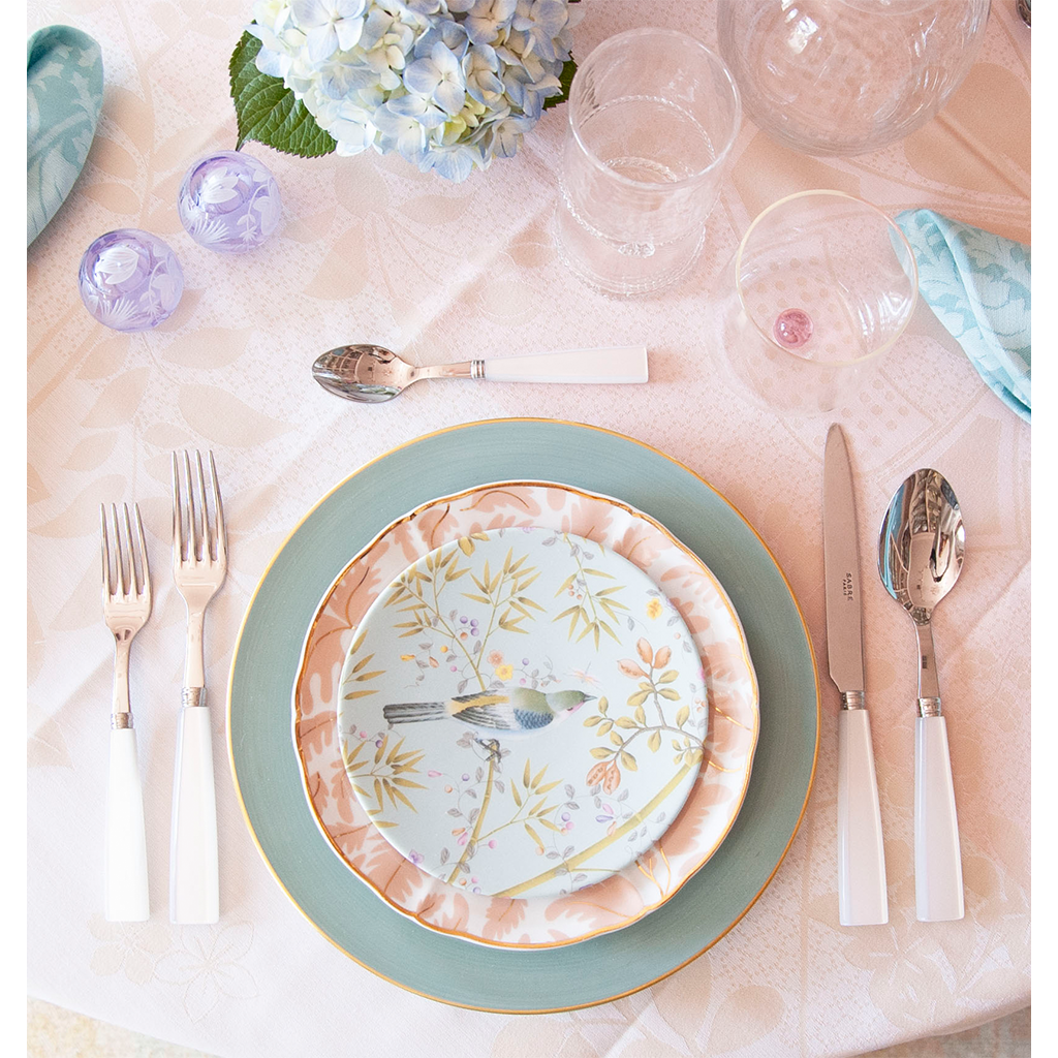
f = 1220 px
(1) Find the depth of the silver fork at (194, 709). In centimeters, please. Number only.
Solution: 60.3
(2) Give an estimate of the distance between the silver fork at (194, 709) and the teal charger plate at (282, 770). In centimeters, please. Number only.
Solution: 5.4
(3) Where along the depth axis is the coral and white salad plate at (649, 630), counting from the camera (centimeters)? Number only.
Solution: 58.1
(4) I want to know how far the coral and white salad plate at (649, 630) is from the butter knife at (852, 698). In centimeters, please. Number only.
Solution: 11.1
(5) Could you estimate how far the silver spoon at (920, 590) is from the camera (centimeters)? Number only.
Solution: 61.8
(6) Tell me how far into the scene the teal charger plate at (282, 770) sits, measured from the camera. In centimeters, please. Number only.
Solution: 59.2
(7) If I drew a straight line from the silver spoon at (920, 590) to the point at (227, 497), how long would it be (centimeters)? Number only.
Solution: 35.8
